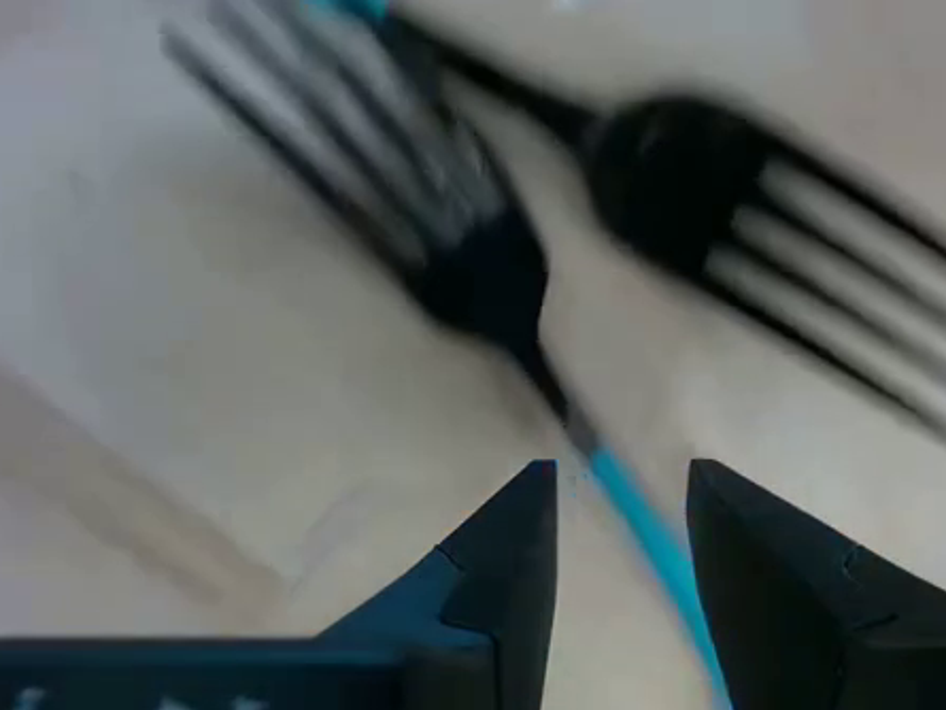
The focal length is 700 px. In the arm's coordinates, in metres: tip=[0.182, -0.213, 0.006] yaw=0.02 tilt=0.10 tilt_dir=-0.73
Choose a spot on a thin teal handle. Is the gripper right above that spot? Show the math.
Thin teal handle: pixel (640, 541)
Where the gripper would land: (624, 439)
Offset right in the image ~ 0.004 m
Offset up in the image ~ -0.023 m
Image right, in the arm's axes = (cos(yaw), sin(yaw)) = (cos(0.02), sin(0.02)) = (1.000, 0.020)
Image up, in the arm's axes = (-sin(yaw), cos(yaw)) = (-0.020, 1.000)
Move = offset right * image right + offset up * image up = 0.004 * (1.000, 0.020) + (-0.023) * (-0.020, 1.000) = (0.004, -0.023) m
New position = tip + move = (0.182, -0.213) + (0.004, -0.023) = (0.186, -0.236) m
Length of the move = sqrt(0.004**2 + (-0.023)**2) = 0.023 m
Lined up (within 0.02 m)? 0.023 >= 0.02, so no
